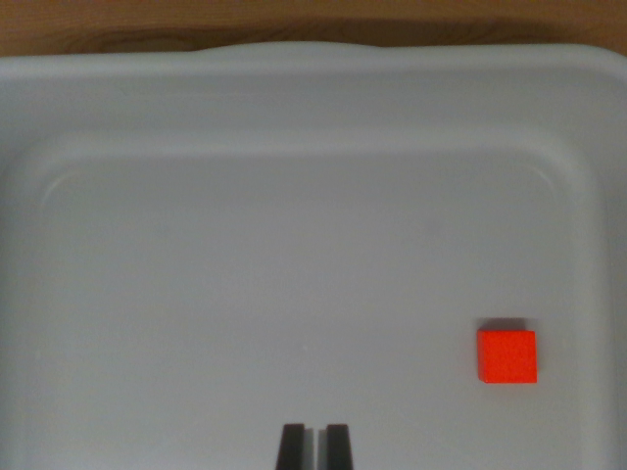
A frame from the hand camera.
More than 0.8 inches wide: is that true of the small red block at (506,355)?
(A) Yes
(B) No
A

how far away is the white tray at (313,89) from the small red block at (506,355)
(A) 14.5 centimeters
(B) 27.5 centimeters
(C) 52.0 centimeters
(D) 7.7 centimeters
B

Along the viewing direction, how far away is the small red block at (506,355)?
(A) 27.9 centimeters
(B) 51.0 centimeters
B

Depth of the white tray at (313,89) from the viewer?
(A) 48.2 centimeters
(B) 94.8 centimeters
A

